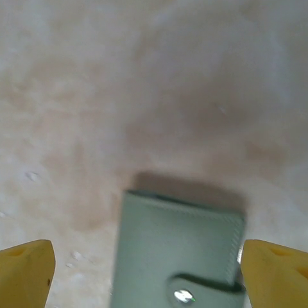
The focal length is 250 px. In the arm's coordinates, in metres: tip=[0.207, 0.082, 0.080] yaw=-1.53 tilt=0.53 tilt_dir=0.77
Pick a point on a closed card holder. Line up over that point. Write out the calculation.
Closed card holder: pixel (175, 234)
Spot straight below the gripper: (184, 210)
Error right in the image: about -0.006 m
Error up in the image: about -0.015 m
Image right, in the arm's axes = (cos(yaw), sin(yaw)) = (cos(-1.53), sin(-1.53)) = (0.041, -0.999)
Image up, in the arm's axes = (-sin(yaw), cos(yaw)) = (0.999, 0.041)
Move = error right * image right + error up * image up = -0.006 * (0.041, -0.999) + (-0.015) * (0.999, 0.041) = (-0.015, 0.005) m
Target = tip + move = (0.207, 0.082) + (-0.015, 0.005) = (0.192, 0.087) m
Distance to move = sqrt((-0.015)^2 + 0.005^2) = 0.016 m
Lined up before the move (within 0.02 m)? 0.016 < 0.02, so yes
